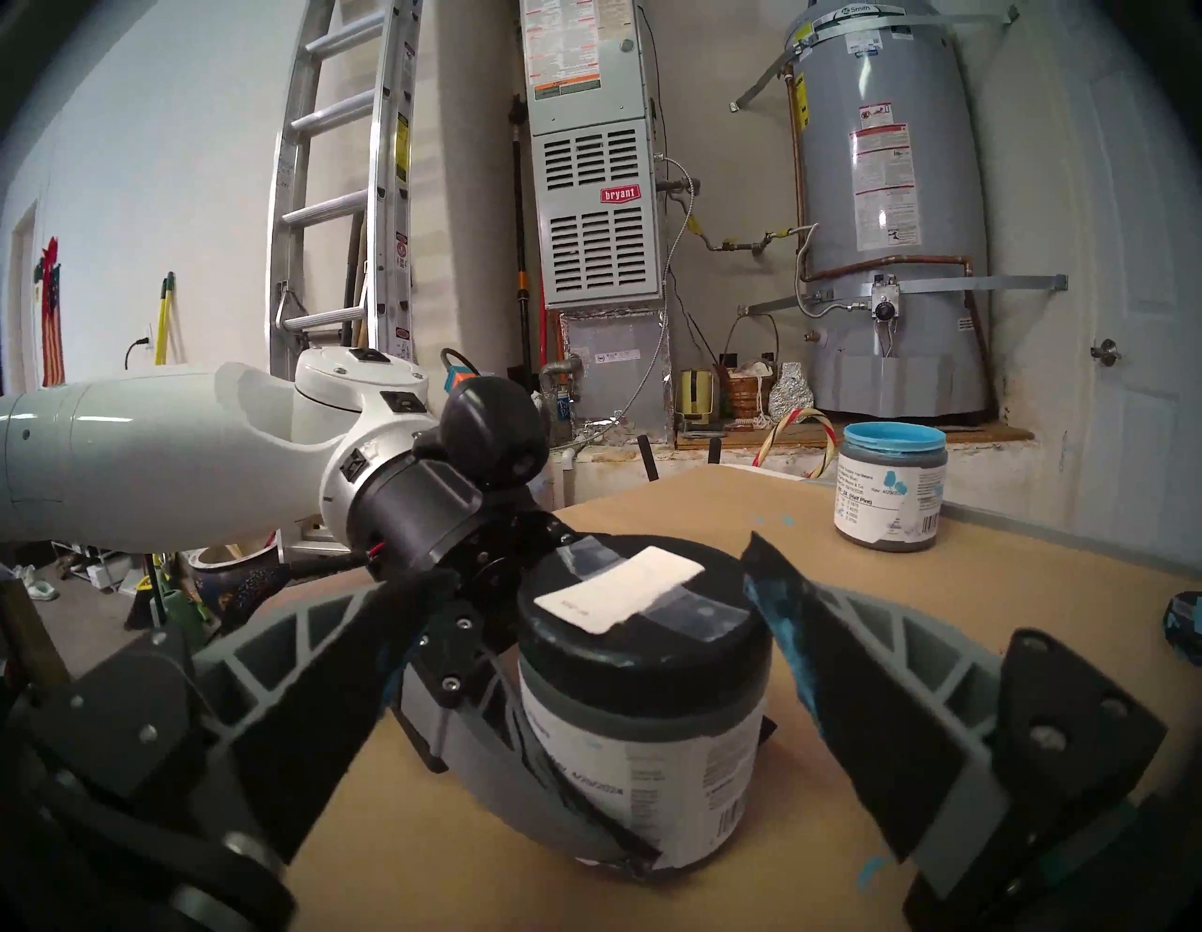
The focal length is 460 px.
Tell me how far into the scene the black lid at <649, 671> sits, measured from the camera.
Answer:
~9.3 centimeters
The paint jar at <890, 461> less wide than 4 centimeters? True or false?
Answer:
false
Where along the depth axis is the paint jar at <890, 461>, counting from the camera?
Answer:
~28.1 centimeters
